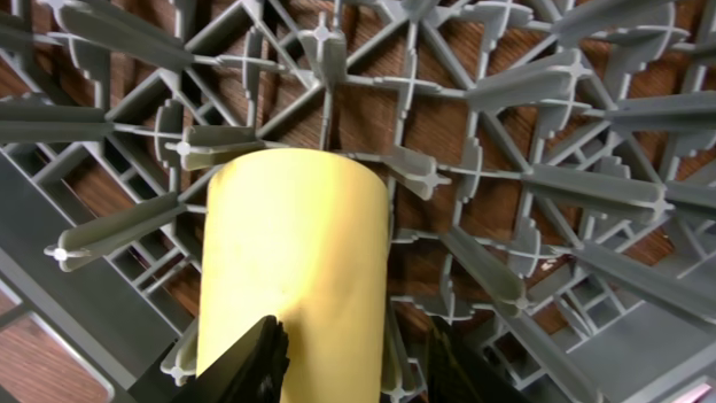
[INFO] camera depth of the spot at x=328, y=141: 191 mm.
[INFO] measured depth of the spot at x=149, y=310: 183 mm.
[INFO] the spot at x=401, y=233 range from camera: 195 mm.
